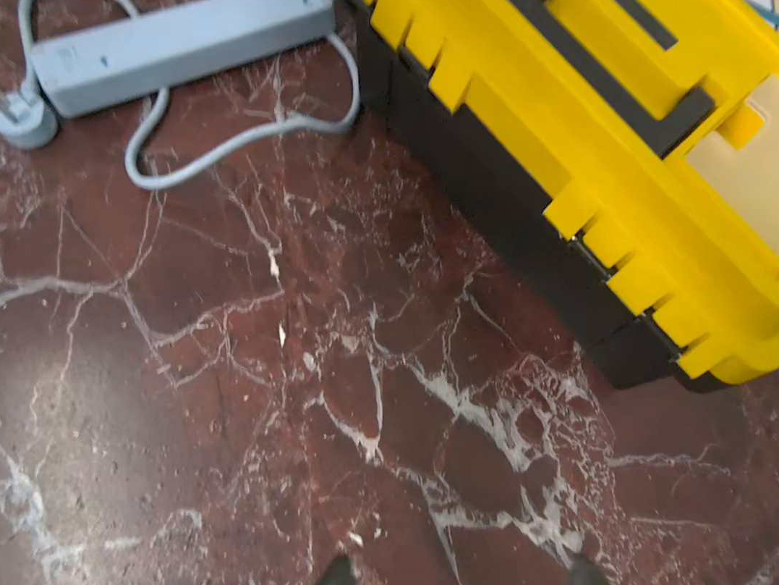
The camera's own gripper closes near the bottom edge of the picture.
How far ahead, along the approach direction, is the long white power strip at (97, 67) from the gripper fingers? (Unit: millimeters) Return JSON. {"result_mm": 333}
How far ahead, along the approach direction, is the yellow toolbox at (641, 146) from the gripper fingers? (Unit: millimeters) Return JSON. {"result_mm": 190}
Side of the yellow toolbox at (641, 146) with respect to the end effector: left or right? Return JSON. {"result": "right"}
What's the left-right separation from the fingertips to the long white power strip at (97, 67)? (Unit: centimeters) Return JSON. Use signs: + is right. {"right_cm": -27.4}
